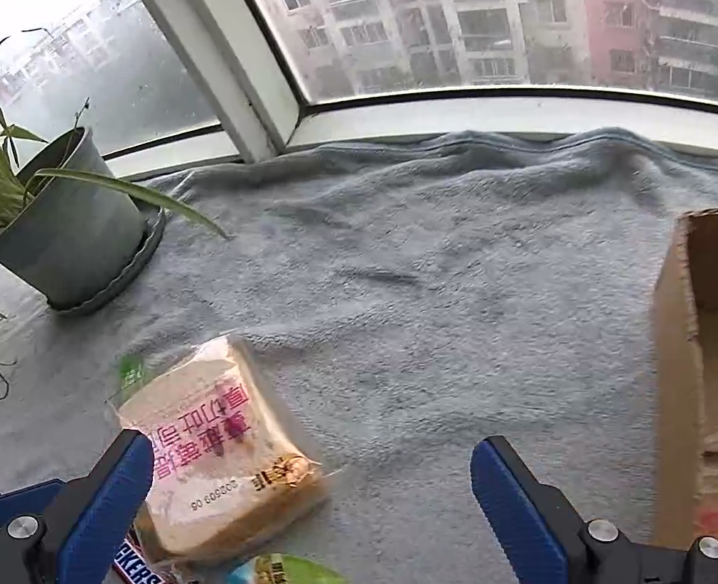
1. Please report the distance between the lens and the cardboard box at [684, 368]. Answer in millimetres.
It's about 122 mm away.
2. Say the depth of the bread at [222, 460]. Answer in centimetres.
Estimated at 17.1 cm.
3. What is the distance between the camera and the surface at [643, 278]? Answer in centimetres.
Estimated at 20.0 cm.
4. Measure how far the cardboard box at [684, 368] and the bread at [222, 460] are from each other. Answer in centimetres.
Straight line: 18.7 cm.
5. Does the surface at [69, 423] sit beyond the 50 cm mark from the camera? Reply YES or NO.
NO
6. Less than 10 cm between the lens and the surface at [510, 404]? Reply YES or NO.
NO
